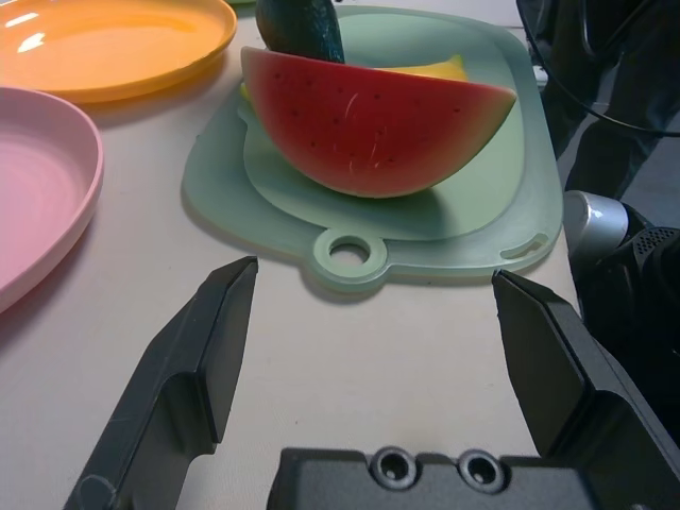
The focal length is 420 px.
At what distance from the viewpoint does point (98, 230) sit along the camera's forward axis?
0.721ft

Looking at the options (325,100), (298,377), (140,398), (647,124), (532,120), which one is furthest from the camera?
(647,124)

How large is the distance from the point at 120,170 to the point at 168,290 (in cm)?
10.4

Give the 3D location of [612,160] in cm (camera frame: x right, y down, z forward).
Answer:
(67.7, -24.0, 102.3)

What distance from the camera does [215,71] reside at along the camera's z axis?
33.7 centimetres

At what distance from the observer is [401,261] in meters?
0.201

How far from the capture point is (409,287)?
0.199m

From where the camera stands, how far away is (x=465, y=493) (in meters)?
0.056

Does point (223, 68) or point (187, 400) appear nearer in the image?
point (187, 400)

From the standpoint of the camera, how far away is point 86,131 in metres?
0.234

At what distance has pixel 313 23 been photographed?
0.885 feet

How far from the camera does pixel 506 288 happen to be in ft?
0.383

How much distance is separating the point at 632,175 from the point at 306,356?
119.3cm

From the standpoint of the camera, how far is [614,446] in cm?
7.7

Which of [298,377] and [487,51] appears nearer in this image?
[298,377]

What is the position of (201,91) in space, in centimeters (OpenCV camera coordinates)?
(-10.3, -12.6, 31.5)

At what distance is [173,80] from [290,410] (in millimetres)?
256

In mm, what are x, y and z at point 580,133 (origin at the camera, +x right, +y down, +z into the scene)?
(663, -342, 1135)

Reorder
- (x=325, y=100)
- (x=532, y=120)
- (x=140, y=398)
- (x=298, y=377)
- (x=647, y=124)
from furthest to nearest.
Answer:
(x=647, y=124), (x=532, y=120), (x=325, y=100), (x=298, y=377), (x=140, y=398)

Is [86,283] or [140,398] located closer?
[140,398]

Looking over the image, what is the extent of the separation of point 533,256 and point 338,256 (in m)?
0.096

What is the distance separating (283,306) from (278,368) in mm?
30

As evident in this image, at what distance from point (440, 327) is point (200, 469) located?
11.0cm
